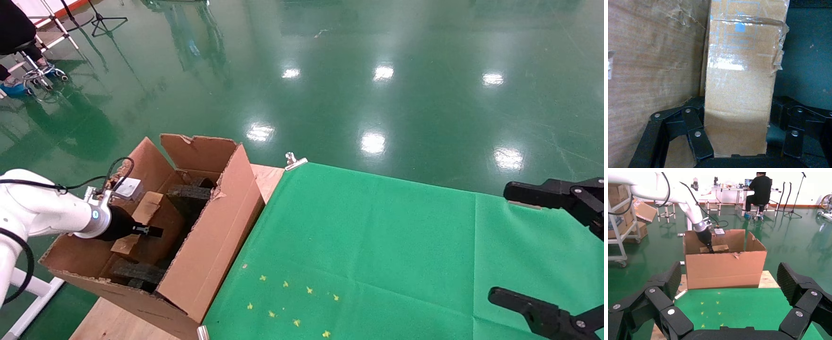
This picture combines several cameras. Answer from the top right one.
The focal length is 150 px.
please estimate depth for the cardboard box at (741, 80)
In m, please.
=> approx. 0.119 m
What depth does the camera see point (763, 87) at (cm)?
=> approx. 11.6 cm
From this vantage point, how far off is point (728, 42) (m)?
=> approx. 0.117 m
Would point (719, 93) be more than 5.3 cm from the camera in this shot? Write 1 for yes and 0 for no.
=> 1
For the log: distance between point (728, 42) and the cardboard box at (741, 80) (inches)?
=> approx. 1.2 in
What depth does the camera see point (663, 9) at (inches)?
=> approx. 4.3 in
